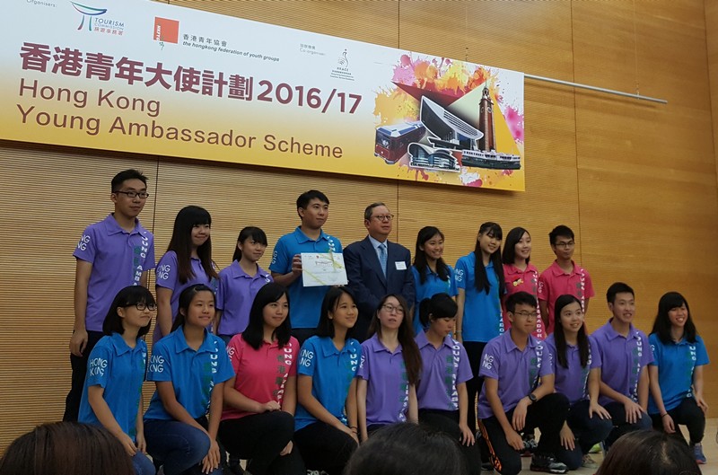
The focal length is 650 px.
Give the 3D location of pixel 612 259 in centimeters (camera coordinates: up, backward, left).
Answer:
(-20, -616, -239)

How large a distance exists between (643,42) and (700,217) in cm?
188

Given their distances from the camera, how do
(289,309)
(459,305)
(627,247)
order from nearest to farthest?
1. (289,309)
2. (459,305)
3. (627,247)

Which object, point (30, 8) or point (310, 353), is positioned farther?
point (30, 8)

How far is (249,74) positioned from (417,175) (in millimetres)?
1576

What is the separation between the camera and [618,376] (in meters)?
4.00

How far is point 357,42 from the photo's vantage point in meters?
5.21

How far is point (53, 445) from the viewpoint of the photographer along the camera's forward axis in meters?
0.87

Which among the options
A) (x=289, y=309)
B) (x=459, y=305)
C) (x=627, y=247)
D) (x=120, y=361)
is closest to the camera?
(x=120, y=361)

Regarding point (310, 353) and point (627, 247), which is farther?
point (627, 247)

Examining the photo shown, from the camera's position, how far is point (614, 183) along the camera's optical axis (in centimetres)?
630

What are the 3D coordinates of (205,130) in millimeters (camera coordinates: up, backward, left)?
(756, -4633, 1083)

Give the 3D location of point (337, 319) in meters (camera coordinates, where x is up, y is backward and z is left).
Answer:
(-0.41, -3.26, 0.11)

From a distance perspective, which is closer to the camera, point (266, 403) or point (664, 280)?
point (266, 403)

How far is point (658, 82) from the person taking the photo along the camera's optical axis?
671 cm

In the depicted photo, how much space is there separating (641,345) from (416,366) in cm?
163

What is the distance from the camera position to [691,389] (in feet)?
13.9

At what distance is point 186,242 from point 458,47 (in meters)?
3.43

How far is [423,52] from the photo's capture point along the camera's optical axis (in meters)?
5.61

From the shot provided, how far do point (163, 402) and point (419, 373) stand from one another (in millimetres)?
1282

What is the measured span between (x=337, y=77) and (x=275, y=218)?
1198 mm

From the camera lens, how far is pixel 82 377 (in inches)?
118

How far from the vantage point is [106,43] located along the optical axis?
4.34 metres
